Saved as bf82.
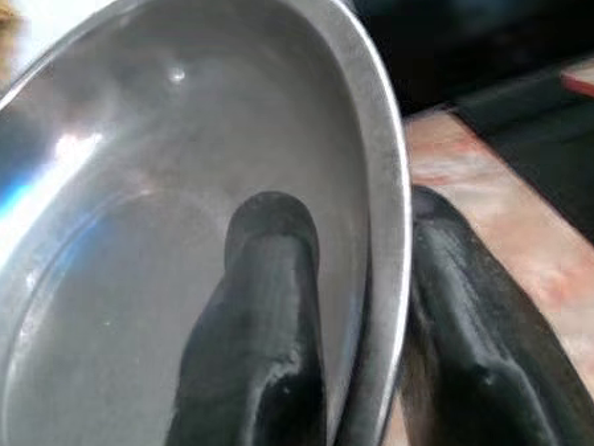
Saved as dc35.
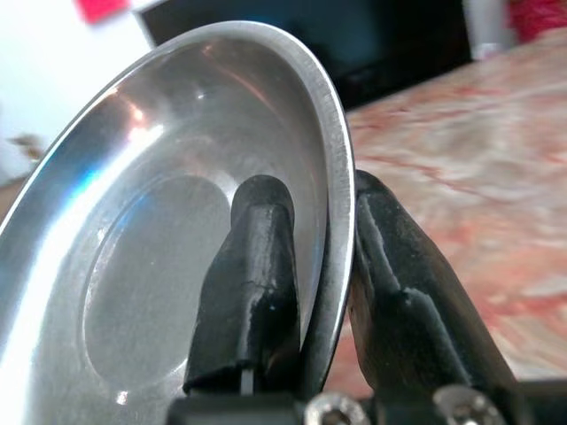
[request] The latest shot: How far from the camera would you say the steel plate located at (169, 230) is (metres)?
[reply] 0.160 m
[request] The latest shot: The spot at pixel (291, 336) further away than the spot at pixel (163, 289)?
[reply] No
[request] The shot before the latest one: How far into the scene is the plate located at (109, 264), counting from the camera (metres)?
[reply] 0.172 m
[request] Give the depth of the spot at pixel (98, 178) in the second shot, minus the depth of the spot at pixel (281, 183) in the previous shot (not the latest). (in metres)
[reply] 0.061 m
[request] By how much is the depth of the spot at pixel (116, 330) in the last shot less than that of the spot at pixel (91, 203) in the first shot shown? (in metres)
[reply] 0.043 m
